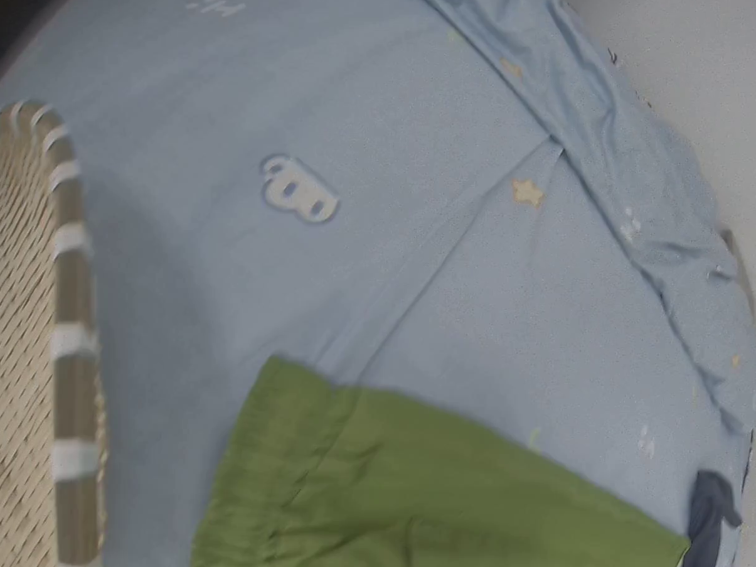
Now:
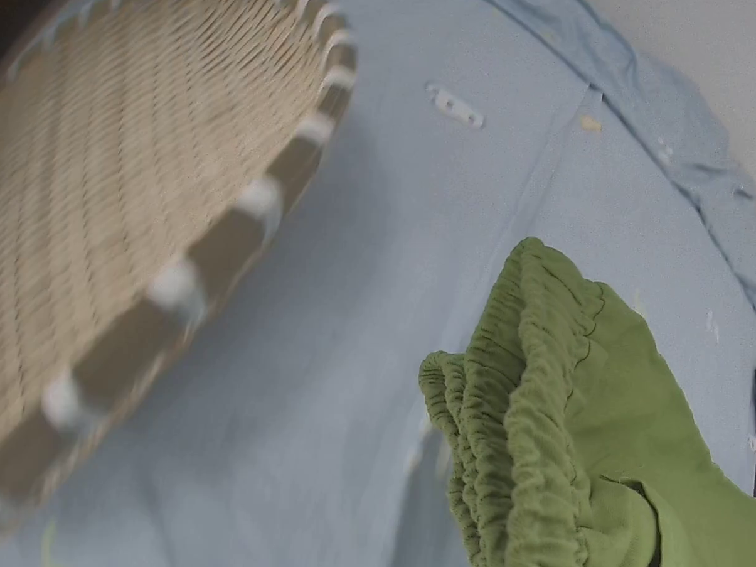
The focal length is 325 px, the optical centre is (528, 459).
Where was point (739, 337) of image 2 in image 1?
[681, 444]
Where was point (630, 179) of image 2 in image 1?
[568, 267]
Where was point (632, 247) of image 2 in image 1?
[540, 368]
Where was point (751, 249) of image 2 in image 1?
[718, 340]
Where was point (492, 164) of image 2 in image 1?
[325, 286]
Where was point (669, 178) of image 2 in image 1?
[630, 258]
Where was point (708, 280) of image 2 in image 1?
[653, 383]
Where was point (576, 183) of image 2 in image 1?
[469, 288]
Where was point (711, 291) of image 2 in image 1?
[656, 395]
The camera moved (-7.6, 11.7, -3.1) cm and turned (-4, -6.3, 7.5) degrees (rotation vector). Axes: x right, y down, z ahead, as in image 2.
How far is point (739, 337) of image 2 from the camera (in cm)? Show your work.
Same point in image 1: (681, 444)
Lens distortion: too large to triangulate
Estimated depth ≈ 49.3 cm
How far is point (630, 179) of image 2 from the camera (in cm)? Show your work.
Same point in image 1: (568, 267)
Lens distortion: too large to triangulate
Estimated depth ≈ 29.4 cm
